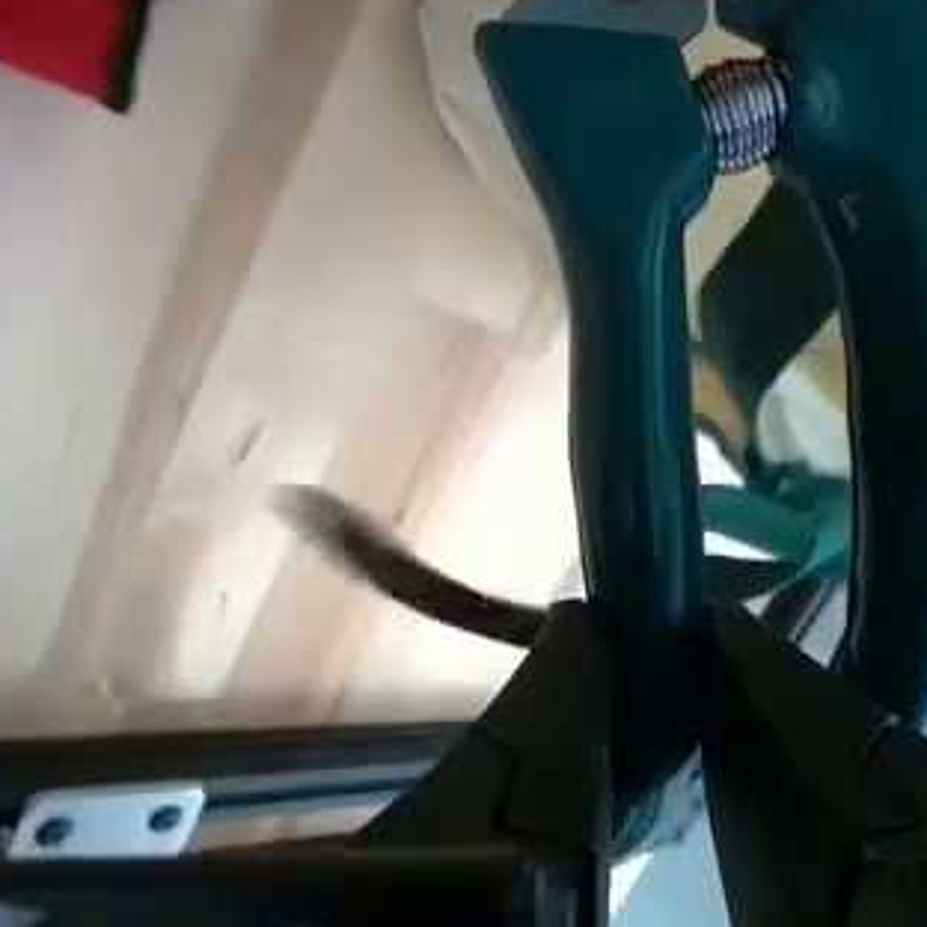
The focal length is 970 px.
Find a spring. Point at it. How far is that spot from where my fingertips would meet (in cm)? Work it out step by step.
Where the fingertips would meet: at (673, 661), depth ~ 10.9 cm
Spring: at (738, 84), depth ~ 9.8 cm
Ahead = object depth - fingertip depth = 9.8 - 10.9 = -1.1 cm
Right of the fingertips ~ 0.6 cm
Down from the fingertips ~ -6.1 cm
Distance = sqrt(ahead**2 + right**2 + down**2) = sqrt((-1.1)**2 + 0.6**2 + (-6.1)**2) = 6.2 cm
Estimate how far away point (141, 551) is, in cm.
25.4
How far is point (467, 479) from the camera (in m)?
0.315
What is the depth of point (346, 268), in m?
0.249
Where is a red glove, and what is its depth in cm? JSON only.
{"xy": [51, 16], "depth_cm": 17.0}
